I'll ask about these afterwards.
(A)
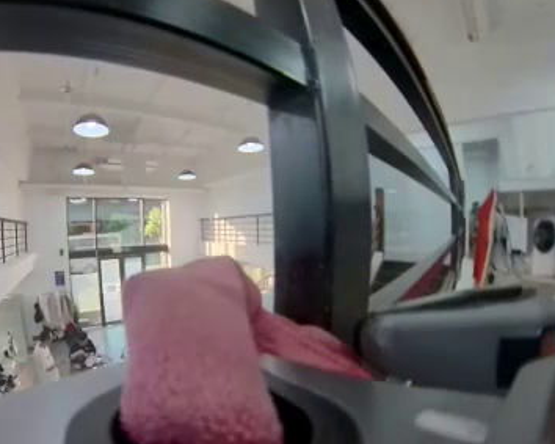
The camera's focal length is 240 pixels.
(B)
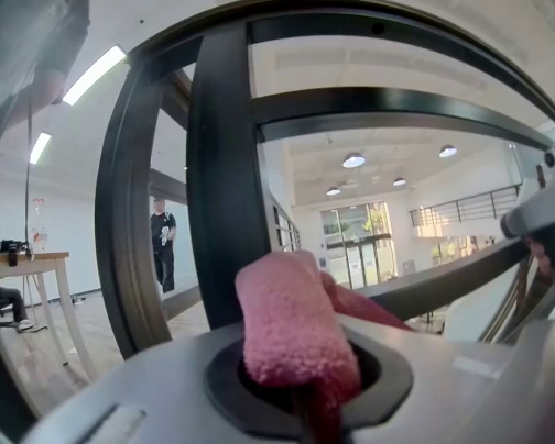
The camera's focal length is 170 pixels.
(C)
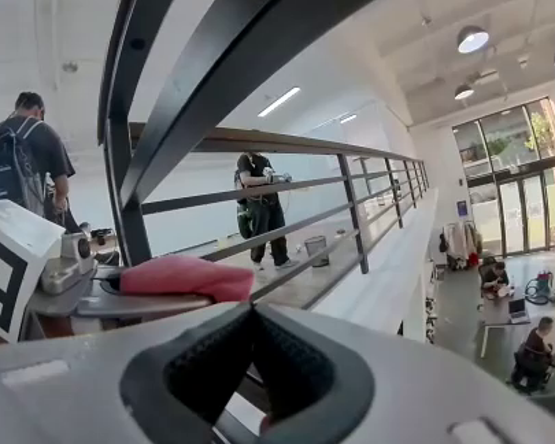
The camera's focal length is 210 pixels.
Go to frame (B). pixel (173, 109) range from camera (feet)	1
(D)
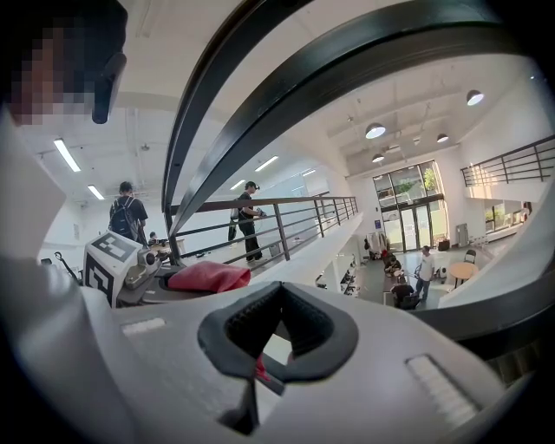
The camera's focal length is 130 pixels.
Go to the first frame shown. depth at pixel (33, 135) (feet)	11
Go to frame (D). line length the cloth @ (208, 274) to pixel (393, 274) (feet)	16
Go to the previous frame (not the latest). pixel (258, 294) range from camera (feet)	2
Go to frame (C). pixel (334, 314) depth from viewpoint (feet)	3
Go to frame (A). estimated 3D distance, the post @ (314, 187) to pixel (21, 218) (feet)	24
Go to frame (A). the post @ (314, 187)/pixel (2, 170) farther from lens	pixel (2, 170)
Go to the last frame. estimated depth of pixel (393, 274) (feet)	10
